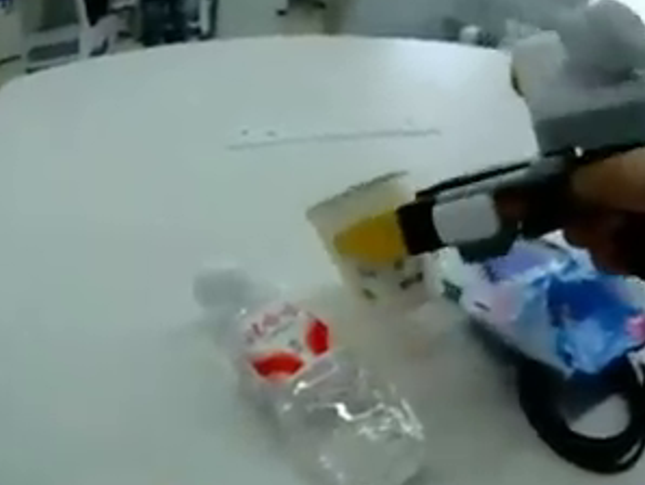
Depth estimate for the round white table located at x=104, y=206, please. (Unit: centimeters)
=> 42.3 cm.
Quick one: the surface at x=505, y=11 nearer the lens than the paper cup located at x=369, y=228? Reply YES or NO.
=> NO.
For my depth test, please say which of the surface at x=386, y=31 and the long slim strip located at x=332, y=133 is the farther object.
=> The surface at x=386, y=31.
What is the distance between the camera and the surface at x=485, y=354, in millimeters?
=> 302 mm.
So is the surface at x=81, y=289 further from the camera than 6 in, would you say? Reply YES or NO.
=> YES.
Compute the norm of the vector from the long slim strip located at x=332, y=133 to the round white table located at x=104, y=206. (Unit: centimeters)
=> 29.0 cm.
